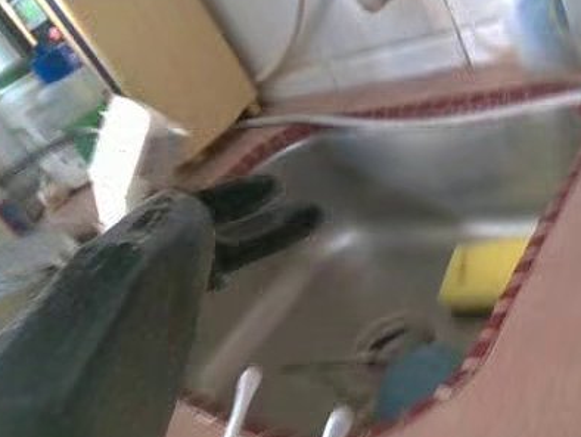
Question: Any idea how far point column 362, row 332 is from point column 134, row 89?
A) 361 mm
B) 82 mm
C) 172 mm
Answer: A) 361 mm

Question: Need the farther of point column 444, row 229 and point column 572, row 76 from the camera.
A) point column 572, row 76
B) point column 444, row 229
Answer: B) point column 444, row 229

Question: Find the distance between point column 121, row 90 and the camera.
A) 1440 mm
B) 662 mm
Answer: B) 662 mm

Question: From where this photo was taken, how far away is point column 62, row 105?
A) 145 mm
B) 601 mm
C) 71 mm
D) 295 mm
Answer: B) 601 mm

